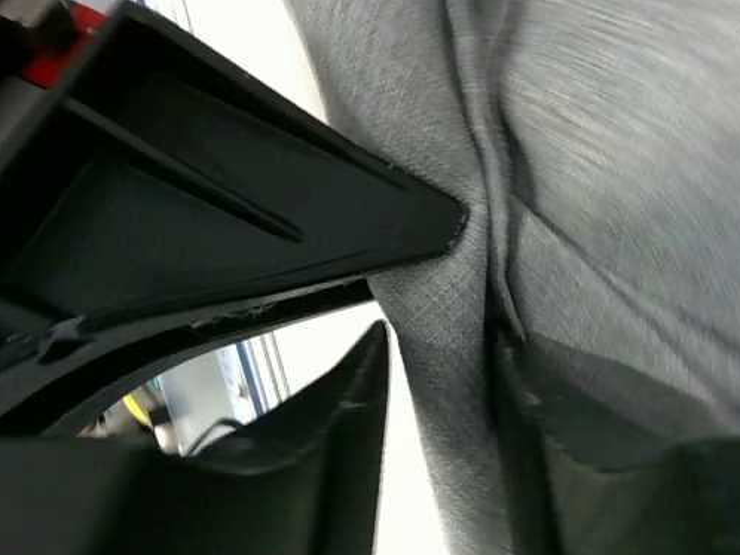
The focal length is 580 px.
> Where is the cloth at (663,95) left-right relative to the gripper fingers, and how far?
(a) 3.9 cm to the right
(b) 3.9 cm to the left
(a)
